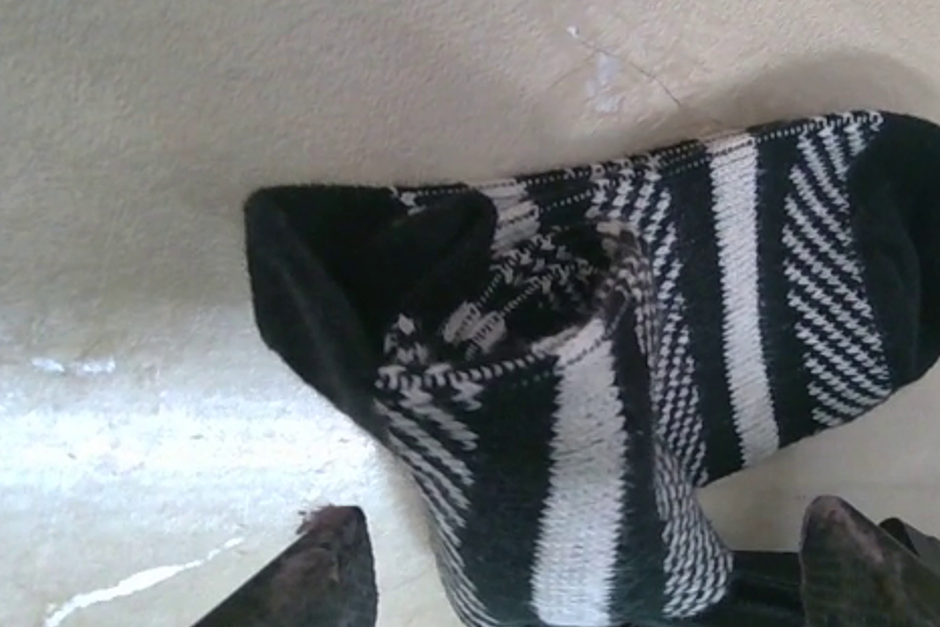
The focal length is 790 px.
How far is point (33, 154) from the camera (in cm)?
10.7
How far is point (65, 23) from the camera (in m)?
0.104
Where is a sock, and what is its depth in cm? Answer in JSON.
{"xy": [813, 230], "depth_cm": 16.5}
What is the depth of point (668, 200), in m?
0.147
